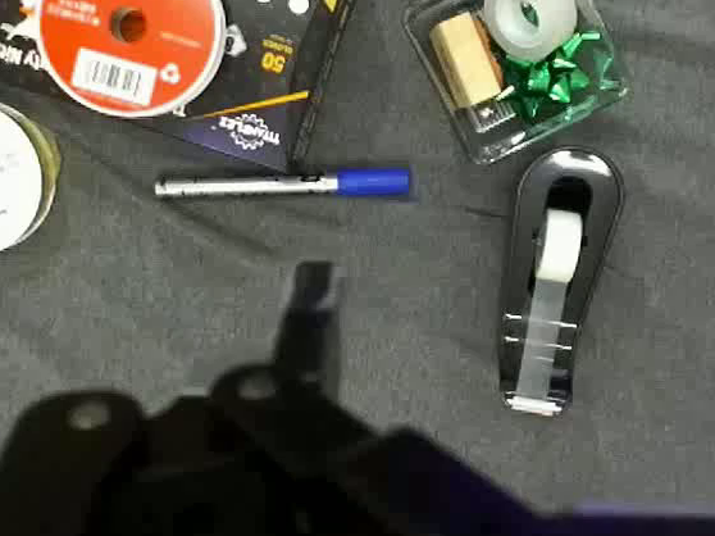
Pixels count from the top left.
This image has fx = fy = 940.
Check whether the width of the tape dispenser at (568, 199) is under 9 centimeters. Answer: Yes
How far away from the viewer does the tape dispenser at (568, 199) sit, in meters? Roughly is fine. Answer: 0.58 meters
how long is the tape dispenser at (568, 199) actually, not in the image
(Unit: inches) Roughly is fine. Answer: 6 inches
